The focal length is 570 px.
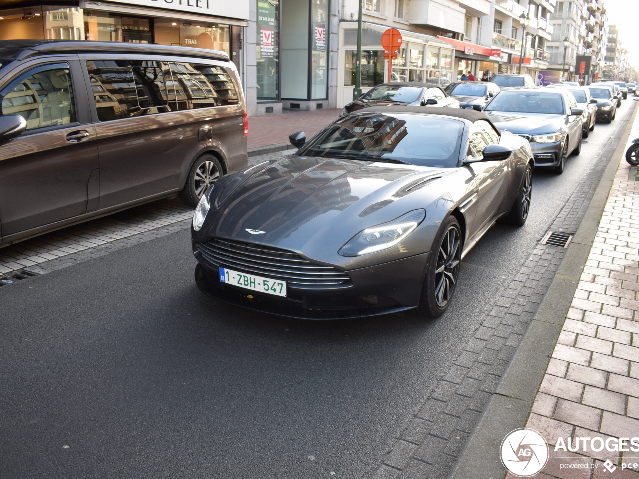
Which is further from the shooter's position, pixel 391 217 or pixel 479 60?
pixel 479 60

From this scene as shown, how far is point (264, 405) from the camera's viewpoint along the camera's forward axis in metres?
3.17

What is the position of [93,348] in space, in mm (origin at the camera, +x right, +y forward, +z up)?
(-1494, 3780, -719)

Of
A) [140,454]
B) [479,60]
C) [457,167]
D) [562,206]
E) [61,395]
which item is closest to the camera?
[140,454]

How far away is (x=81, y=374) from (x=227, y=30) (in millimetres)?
17203

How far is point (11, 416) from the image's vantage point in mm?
3027

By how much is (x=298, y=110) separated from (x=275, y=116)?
13.2 ft

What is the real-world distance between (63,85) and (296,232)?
133 inches

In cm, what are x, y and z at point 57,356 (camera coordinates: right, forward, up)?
(-168, 366, -75)

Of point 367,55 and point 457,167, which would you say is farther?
point 367,55

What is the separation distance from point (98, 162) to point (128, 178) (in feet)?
1.52

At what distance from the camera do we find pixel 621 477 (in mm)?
2549

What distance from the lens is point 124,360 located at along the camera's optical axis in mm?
3629

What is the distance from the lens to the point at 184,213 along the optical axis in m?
7.47

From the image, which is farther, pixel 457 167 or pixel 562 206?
pixel 562 206

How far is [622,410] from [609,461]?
0.50m

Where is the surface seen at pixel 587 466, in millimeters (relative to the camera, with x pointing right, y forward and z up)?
(1227, 2610, -1041)

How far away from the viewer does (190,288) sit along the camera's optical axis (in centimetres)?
484

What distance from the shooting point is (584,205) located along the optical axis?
837 centimetres

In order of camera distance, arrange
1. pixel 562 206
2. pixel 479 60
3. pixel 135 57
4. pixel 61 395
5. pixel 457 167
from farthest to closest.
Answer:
pixel 479 60
pixel 562 206
pixel 135 57
pixel 457 167
pixel 61 395

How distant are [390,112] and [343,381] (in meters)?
3.17

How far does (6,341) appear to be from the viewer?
387 centimetres

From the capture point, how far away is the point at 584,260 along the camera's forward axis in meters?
5.45
